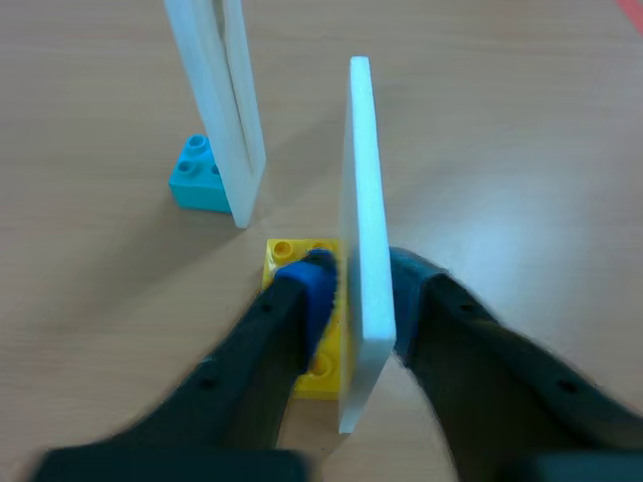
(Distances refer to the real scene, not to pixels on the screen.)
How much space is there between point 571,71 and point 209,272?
0.266 meters

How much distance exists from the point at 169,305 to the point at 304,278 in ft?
0.274

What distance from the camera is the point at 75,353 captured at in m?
0.164

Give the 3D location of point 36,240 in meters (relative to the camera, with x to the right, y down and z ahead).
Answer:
(-0.140, -0.004, 0.189)

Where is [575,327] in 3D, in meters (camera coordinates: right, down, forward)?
(0.113, 0.036, 0.177)

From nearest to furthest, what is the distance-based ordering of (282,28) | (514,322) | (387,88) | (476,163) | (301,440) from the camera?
(301,440)
(514,322)
(476,163)
(387,88)
(282,28)

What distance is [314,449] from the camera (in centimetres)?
15.0

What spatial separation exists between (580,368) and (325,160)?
0.512 feet

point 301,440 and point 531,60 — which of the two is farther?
point 531,60

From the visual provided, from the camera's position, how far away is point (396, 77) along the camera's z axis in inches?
9.89

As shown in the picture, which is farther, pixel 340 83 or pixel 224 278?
pixel 340 83

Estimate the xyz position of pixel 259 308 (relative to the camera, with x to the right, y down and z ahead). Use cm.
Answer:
(-1.8, 1.6, 10.7)

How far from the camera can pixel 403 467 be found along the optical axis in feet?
0.485

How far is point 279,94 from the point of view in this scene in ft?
0.788

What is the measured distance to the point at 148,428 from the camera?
70 mm

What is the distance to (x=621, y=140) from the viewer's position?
0.233 m

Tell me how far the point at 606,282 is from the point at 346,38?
21.6 centimetres

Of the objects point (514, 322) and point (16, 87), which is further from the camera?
point (16, 87)

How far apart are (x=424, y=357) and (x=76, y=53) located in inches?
11.22

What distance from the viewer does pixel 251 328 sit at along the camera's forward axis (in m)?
0.099

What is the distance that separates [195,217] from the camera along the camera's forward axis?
0.649 feet

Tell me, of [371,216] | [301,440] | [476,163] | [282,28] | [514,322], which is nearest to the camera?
[371,216]
